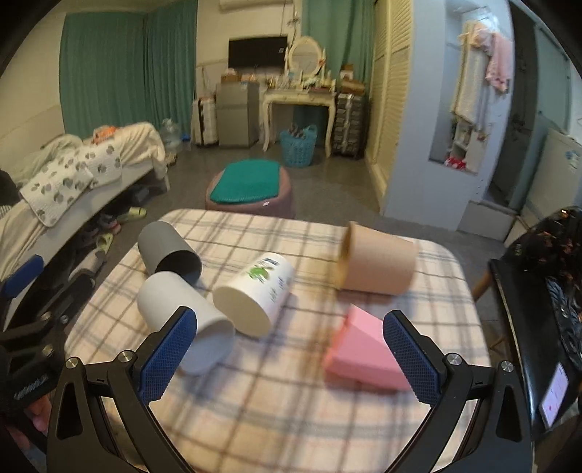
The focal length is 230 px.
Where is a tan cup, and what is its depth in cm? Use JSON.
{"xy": [378, 264], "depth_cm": 23.7}
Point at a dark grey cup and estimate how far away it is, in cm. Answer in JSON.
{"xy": [166, 251], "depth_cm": 23.9}
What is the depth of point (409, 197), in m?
1.246
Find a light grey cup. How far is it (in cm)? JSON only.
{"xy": [165, 302], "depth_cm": 18.5}
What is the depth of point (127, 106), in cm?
210.0
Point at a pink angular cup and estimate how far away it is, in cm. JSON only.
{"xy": [364, 353], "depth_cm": 16.7}
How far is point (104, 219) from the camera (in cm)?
110.9
